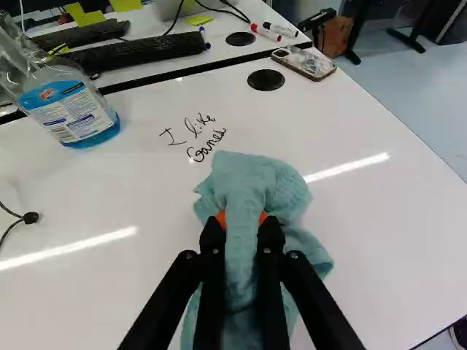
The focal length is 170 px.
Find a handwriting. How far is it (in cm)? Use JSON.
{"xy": [198, 156], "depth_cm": 31.2}
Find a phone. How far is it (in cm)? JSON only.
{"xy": [315, 67], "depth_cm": 41.9}
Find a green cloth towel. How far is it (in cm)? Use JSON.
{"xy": [245, 184], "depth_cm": 15.6}
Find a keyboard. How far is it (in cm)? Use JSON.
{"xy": [76, 36], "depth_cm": 55.1}
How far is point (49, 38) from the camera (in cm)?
56.5
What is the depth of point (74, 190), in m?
0.28
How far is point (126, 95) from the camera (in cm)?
41.2
